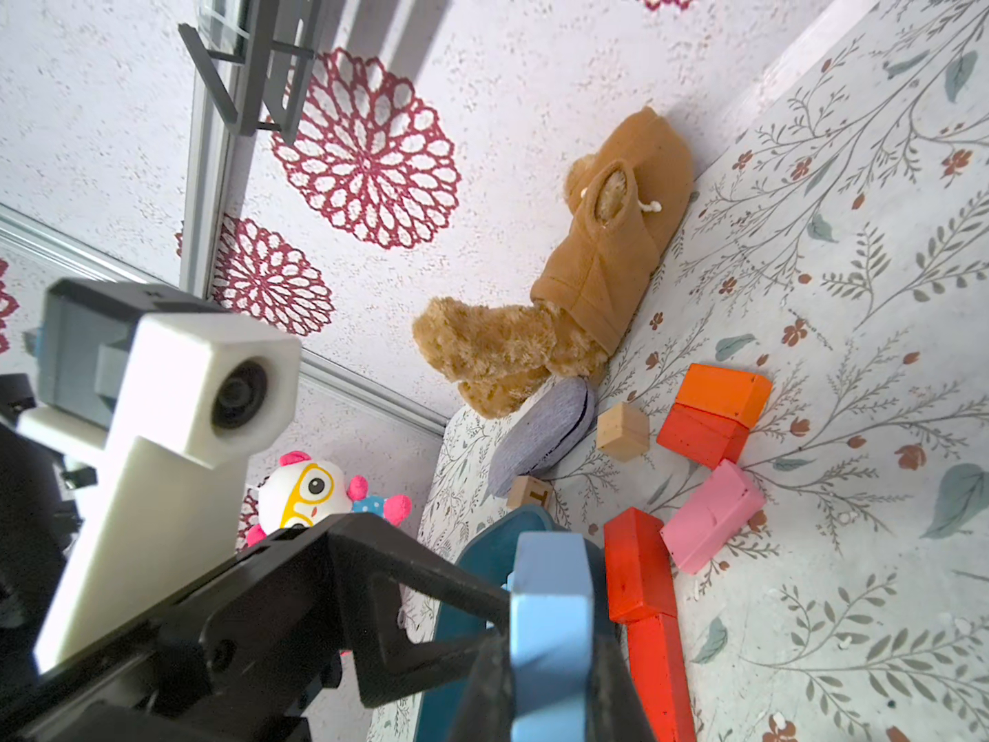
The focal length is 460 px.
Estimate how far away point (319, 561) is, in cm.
15.3
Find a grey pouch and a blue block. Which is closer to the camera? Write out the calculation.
Grey pouch: pixel (557, 423), depth: about 41.9 cm
Blue block: pixel (548, 707), depth: about 7.8 cm
Compare the depths: 7.8 < 41.9
Closer: blue block
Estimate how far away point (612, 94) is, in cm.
44.6
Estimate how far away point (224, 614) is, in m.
0.115
